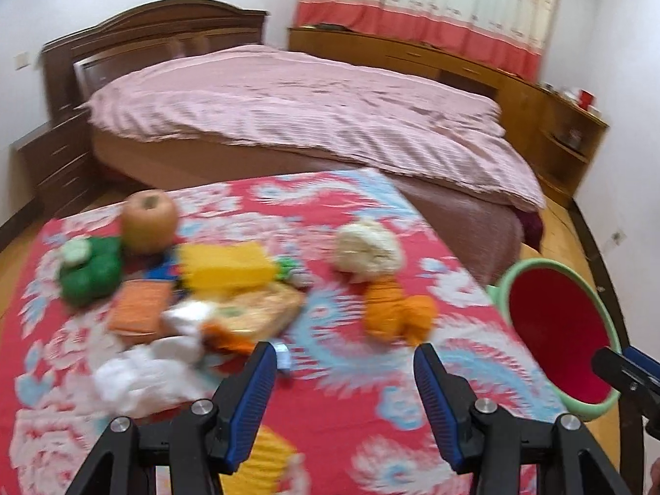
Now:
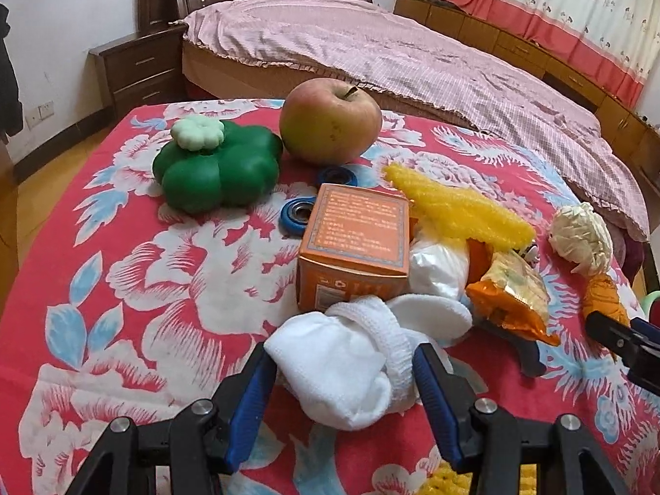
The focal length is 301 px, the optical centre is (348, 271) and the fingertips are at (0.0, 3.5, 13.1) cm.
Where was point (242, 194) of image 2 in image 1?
[102, 290]
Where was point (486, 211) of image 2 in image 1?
[222, 270]
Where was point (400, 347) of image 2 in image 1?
[148, 373]
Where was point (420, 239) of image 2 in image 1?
[183, 299]
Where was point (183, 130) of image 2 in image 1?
[65, 254]
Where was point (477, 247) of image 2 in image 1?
[233, 291]
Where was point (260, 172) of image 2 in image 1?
[109, 273]
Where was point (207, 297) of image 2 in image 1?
[93, 355]
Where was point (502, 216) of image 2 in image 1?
[242, 266]
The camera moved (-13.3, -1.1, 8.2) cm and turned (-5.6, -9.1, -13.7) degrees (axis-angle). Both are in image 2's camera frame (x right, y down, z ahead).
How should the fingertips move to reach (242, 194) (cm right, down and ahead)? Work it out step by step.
Match in image 1: (102, 290)
Lens distortion: too large to triangulate
Estimated depth ≈ 17.4 cm
Right of the camera ≈ -6.6 cm
Down from the camera ≈ -4.8 cm
Offset = (right, down, depth) - fingertips = (-6.6, -4.8, 17.4) - (0.0, 3.5, 13.1) = (-6.6, -8.3, 4.3) cm
Between the fingers? no
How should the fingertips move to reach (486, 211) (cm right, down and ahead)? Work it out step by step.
Match in image 1: (222, 270)
Lens distortion: too large to triangulate
Estimated depth ≈ 15.7 cm
Right of the camera ≈ 7.9 cm
Down from the camera ≈ -3.4 cm
Offset = (right, down, depth) - fingertips = (7.9, -3.4, 15.7) - (0.0, 3.5, 13.1) = (7.9, -6.9, 2.6) cm
Between the fingers? no
